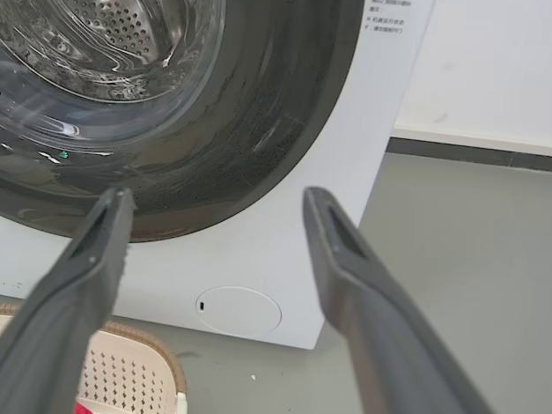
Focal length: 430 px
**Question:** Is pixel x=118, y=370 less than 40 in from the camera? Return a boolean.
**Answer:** True

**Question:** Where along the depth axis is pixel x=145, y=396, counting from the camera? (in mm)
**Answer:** About 519 mm

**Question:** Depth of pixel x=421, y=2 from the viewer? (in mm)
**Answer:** About 326 mm

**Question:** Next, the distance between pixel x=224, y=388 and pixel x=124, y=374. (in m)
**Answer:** About 0.150 m

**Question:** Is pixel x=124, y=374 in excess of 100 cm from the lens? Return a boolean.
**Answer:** False

